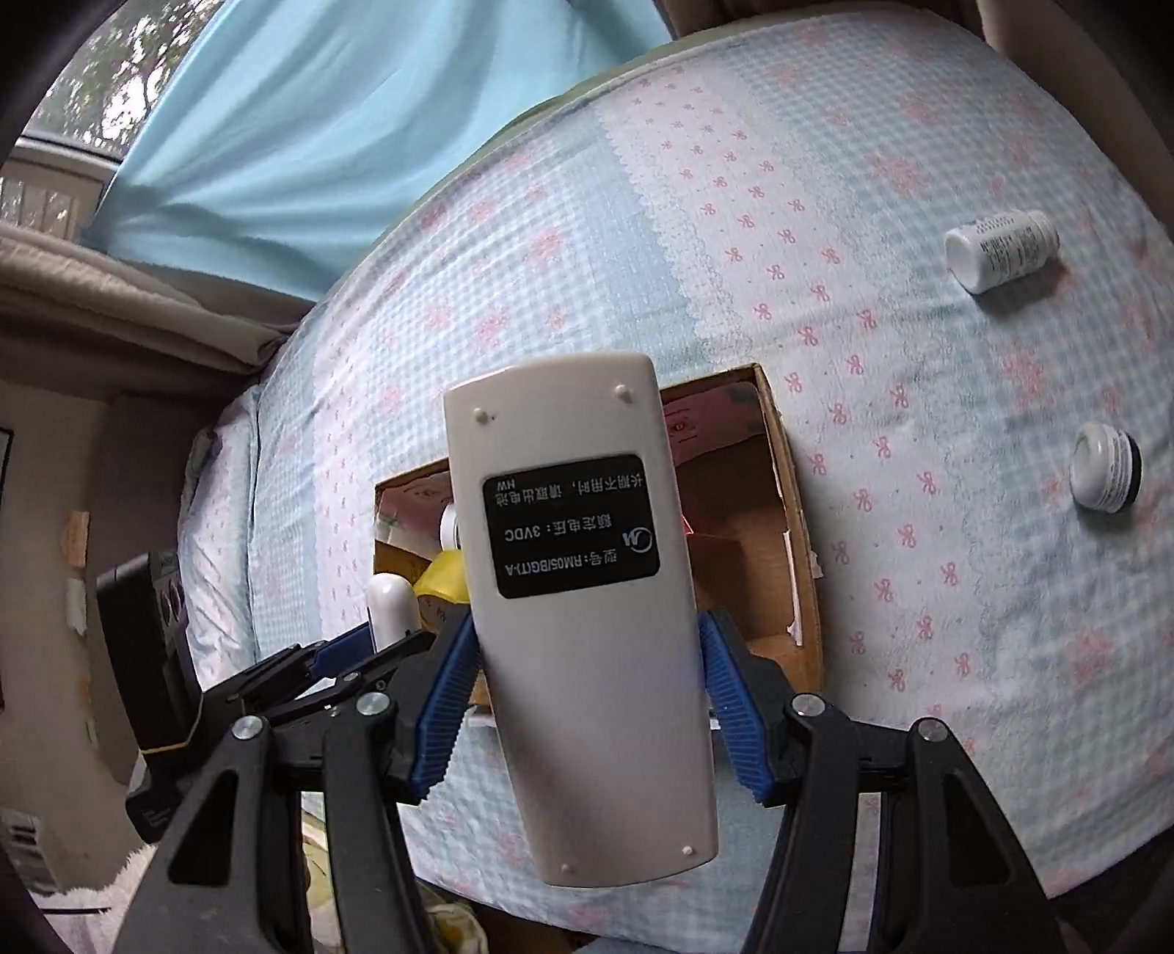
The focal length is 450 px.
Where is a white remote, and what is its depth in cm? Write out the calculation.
Pixel: (564, 481)
Edge pixels: (478, 638), (694, 604)
Apparent span = sqrt((694 - 478)^2 + (638 - 604)^2) = 219 px
Physical span: about 5.4 cm
Depth = focal length * physical span / apparent span = 450 * 5.4 / 219 = 11.1 cm
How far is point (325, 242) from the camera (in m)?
0.834
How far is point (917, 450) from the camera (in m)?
0.236
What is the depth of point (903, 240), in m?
0.237
